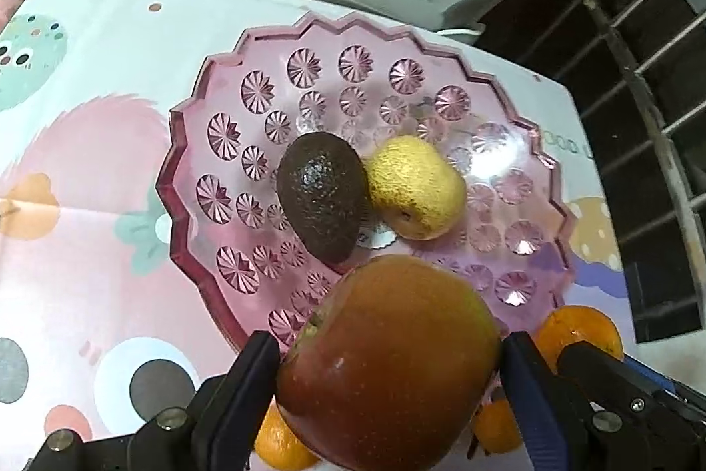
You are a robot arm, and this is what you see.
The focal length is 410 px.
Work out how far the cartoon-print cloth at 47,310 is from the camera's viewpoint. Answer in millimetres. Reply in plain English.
The distance between the lens and the cartoon-print cloth at 47,310 is 187 mm.
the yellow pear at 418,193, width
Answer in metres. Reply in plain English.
The breadth of the yellow pear at 418,193 is about 0.068 m.
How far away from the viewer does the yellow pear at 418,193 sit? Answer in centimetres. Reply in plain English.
The yellow pear at 418,193 is at a depth of 24.8 cm.
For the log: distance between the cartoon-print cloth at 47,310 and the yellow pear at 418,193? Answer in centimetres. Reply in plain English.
distance from the cartoon-print cloth at 47,310 to the yellow pear at 418,193 is roughly 24.7 cm
